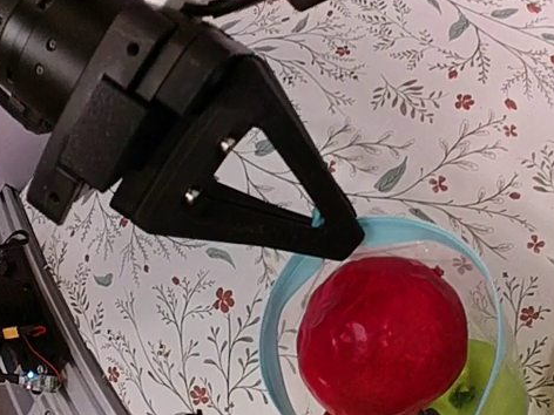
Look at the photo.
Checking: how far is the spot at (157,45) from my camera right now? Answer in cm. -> 8.5 centimetres
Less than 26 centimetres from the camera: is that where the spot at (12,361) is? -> no
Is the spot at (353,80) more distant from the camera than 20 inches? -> no
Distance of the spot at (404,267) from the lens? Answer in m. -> 0.145 metres
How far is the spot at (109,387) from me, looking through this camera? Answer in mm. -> 309 millimetres
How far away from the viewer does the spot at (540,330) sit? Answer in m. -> 0.210 metres
